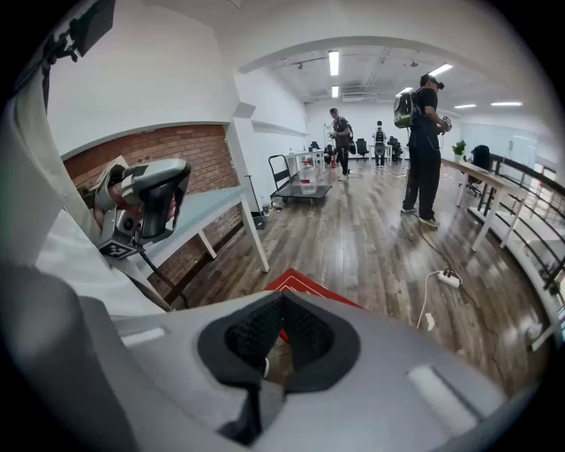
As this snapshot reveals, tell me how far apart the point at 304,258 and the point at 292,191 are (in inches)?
57.38

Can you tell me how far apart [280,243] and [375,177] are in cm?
308.7

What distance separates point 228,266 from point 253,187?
1133mm

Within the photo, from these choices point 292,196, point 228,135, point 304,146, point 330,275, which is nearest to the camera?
point 330,275

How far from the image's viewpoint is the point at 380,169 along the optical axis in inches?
142.47

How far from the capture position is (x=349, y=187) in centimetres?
253.1

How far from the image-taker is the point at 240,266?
1256 millimetres

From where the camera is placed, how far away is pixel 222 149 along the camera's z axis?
4.943 feet

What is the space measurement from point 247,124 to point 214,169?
86.4 cm

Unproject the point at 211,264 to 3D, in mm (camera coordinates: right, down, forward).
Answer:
(-801, 412, 1342)

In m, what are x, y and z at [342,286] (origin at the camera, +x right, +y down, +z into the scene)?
(0.431, 0.434, 0.885)

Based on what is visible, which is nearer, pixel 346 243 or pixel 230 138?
pixel 346 243

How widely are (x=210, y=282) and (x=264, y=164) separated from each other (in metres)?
2.209

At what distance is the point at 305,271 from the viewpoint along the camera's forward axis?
1076mm

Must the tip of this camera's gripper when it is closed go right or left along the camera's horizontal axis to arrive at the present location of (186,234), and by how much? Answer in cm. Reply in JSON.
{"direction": "left", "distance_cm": 38.4}

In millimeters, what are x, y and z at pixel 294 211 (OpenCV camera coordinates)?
(160, -242, 2037)

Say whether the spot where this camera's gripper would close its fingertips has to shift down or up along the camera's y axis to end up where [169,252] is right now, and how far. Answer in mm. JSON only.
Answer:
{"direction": "down", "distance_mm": 38}

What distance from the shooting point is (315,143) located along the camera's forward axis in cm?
532.6

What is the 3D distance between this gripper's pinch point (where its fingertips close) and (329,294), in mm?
323

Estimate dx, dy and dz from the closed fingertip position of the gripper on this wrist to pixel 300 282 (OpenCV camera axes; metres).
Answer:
(0.061, 0.128, 0.306)

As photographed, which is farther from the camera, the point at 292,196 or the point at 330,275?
the point at 292,196

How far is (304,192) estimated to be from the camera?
2.117 m

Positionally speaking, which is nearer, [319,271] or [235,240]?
[319,271]

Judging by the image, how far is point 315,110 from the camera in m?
4.854

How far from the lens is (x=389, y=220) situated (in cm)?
140.2

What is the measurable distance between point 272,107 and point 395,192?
309.3 cm

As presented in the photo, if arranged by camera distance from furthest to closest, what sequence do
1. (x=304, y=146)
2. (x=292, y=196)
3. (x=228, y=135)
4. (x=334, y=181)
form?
(x=304, y=146)
(x=334, y=181)
(x=292, y=196)
(x=228, y=135)
